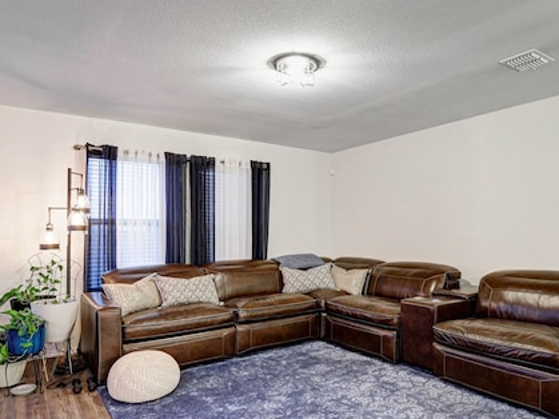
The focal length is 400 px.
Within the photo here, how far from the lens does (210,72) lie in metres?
3.25

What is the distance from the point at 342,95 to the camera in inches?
147

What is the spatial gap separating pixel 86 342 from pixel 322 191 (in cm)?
385

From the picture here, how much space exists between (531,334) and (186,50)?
320 centimetres

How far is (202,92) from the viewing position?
3.71 metres

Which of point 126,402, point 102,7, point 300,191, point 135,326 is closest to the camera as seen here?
point 102,7

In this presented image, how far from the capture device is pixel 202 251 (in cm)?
512

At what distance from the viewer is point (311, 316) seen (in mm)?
4604

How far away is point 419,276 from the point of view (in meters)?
4.35

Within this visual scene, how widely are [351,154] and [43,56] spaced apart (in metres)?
4.15

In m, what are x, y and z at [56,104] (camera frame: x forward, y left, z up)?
(4.19, 2.15, 1.01)

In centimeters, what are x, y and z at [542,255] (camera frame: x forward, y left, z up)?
(371, -258, -45)

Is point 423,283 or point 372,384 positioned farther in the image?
point 423,283

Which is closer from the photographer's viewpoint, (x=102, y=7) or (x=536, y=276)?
(x=102, y=7)

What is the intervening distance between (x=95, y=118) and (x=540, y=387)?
489 cm

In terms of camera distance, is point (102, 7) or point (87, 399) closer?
point (102, 7)

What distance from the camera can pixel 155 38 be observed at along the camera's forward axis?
2.70 meters

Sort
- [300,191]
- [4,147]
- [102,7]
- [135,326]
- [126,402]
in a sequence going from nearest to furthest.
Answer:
1. [102,7]
2. [126,402]
3. [135,326]
4. [4,147]
5. [300,191]

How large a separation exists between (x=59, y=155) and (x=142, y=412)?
2.91 meters

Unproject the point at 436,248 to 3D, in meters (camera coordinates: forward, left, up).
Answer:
(4.74, -1.93, -0.48)

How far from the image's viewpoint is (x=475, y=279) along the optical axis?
170 inches

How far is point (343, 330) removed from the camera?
4331mm

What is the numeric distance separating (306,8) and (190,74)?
1310 mm
